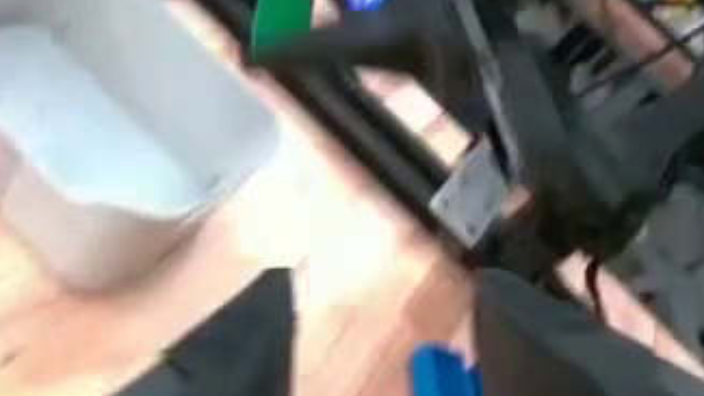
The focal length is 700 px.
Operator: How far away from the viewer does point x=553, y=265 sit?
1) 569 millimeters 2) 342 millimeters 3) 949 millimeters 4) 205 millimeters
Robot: 1) 569 millimeters
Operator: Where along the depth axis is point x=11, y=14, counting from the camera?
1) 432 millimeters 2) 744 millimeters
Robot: 1) 432 millimeters
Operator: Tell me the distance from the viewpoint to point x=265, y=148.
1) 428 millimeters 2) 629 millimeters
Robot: 1) 428 millimeters
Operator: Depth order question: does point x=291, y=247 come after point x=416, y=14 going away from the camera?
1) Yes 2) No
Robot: 1) Yes
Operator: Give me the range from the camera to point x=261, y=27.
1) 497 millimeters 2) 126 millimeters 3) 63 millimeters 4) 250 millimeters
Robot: 4) 250 millimeters
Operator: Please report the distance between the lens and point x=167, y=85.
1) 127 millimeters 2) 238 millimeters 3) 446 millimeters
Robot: 3) 446 millimeters
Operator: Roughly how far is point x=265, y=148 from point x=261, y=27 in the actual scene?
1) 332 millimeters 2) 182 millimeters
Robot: 2) 182 millimeters
